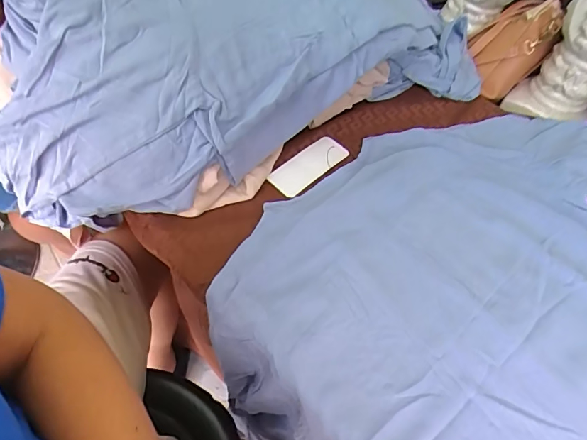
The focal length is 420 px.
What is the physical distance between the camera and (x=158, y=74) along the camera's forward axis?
17.83 inches

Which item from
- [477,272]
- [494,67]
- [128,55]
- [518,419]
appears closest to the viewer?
[518,419]

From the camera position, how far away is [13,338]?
11.38 inches

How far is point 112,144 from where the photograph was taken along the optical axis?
0.458 metres

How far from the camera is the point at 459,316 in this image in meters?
0.468

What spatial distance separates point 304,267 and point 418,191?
0.649ft

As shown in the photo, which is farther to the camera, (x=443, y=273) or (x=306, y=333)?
(x=443, y=273)

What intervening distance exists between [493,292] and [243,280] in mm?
288

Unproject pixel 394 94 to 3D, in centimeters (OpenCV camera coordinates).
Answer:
(16.4, -20.5, 68.3)

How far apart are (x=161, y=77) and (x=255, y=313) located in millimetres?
273

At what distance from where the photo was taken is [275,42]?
0.507 metres

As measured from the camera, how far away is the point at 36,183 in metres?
0.479

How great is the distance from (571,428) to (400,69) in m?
0.511

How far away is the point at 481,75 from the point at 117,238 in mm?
649

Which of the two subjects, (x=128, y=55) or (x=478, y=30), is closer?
(x=128, y=55)

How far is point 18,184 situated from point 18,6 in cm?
19.3

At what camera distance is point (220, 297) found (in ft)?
1.476

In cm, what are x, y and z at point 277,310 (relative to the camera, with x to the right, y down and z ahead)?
(-1.7, 9.7, 44.9)

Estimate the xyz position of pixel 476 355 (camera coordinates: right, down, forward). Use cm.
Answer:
(19.3, 14.3, 44.3)

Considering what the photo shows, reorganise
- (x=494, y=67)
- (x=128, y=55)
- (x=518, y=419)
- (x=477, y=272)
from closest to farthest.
(x=518, y=419) → (x=128, y=55) → (x=477, y=272) → (x=494, y=67)

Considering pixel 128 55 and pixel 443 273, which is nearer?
pixel 128 55

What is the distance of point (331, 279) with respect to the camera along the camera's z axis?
484 millimetres

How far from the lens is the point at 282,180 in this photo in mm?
557
